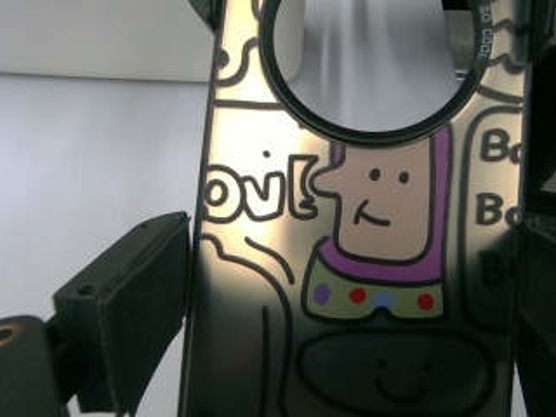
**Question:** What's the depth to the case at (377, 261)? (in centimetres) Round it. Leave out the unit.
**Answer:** 8

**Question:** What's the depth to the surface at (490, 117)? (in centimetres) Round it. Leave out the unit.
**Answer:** 8

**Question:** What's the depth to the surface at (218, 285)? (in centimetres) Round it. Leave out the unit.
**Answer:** 8

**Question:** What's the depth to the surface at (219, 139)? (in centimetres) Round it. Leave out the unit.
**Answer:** 9

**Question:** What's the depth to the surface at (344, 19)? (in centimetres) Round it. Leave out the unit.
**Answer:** 28

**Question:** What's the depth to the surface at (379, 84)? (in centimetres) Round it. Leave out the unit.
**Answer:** 25

